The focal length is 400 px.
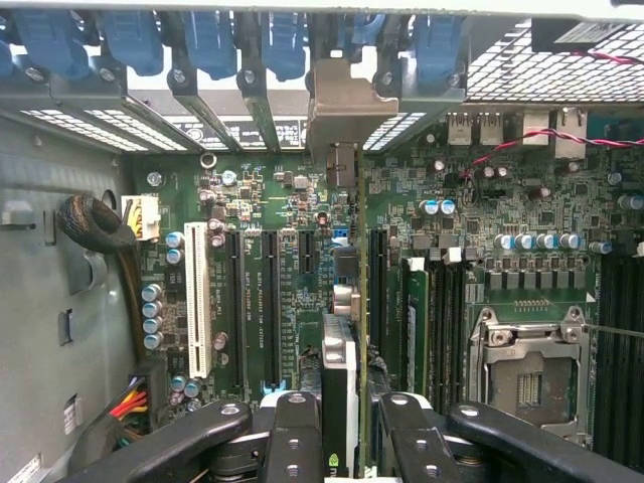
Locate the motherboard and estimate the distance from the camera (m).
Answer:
(293, 201), 0.228 m

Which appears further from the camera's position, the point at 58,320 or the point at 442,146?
the point at 442,146

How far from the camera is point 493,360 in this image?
0.235 meters

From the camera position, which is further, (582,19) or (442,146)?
(442,146)

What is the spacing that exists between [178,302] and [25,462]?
0.328 feet

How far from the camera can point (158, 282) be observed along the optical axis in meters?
0.226

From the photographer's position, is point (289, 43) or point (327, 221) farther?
point (327, 221)

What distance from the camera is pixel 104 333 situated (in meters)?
0.199

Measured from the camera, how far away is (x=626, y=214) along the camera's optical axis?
0.784 feet

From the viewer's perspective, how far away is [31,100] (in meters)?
0.117

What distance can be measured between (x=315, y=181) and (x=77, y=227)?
121mm

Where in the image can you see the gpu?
[341,377]

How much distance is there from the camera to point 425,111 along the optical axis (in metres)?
0.132

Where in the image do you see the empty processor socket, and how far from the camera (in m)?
(523, 377), 0.241 m

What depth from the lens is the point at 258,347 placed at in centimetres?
23.2

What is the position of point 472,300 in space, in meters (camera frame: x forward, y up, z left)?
(0.237, -0.033, -0.091)

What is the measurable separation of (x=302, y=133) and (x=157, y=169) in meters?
0.084

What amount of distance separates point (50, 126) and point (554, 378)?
29.1 cm

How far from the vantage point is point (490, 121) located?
0.702 feet

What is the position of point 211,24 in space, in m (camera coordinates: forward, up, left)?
(0.101, 0.057, 0.028)
